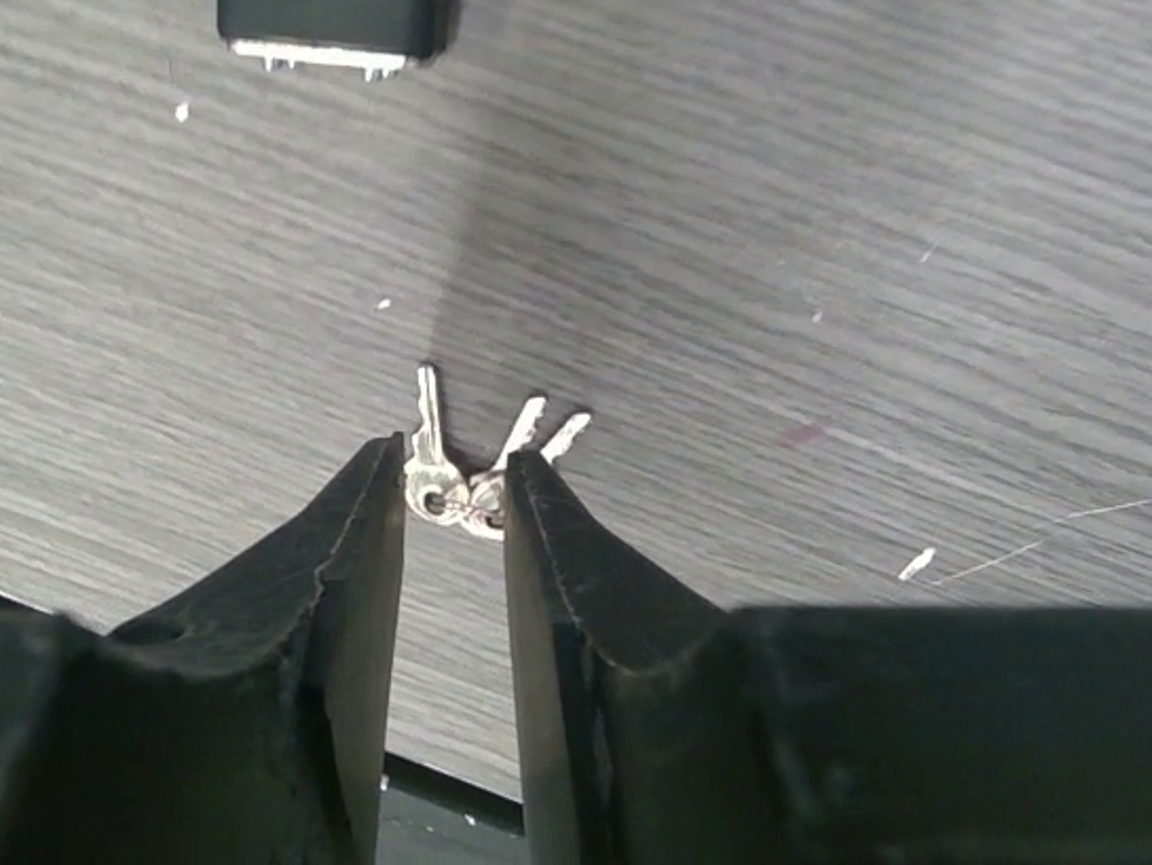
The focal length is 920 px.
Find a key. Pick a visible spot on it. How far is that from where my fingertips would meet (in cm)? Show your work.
Where the fingertips would meet: pixel (444, 464), depth: about 14.9 cm
Key: pixel (430, 474), depth: about 18.2 cm
Forward = object depth - fingertip depth = 18.2 - 14.9 = 3.3 cm
Right of the fingertips: about -0.4 cm
Down from the fingertips: about 0.6 cm
Straight-line distance = sqrt(forward^2 + right^2 + down^2) = sqrt(3.3^2 + (-0.4)^2 + 0.6^2) = 3.4 cm
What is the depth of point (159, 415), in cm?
18.9
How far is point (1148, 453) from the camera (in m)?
0.156
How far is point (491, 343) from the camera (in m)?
0.170
